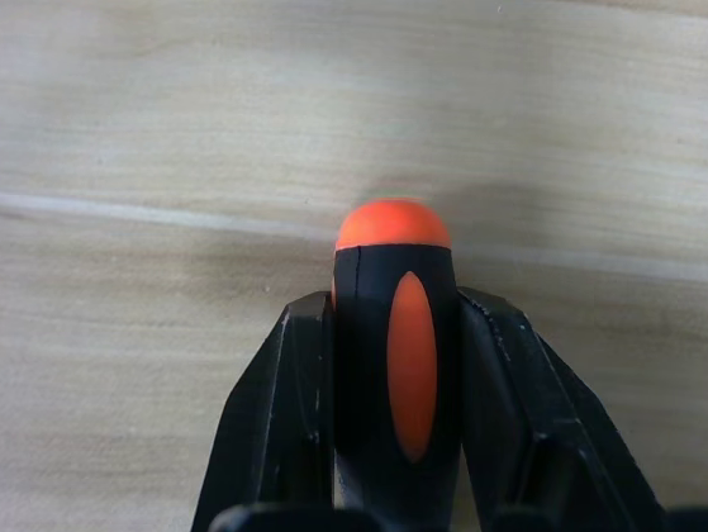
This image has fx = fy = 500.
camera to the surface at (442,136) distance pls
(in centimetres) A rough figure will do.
About 12 centimetres.
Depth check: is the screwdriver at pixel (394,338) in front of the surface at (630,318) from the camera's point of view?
Yes.
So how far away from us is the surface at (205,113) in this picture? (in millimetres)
About 120 millimetres.
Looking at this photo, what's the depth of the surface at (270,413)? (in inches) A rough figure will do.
About 3 inches.
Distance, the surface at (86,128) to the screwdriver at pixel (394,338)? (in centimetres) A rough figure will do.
About 9 centimetres.
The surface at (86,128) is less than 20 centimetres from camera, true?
Yes.
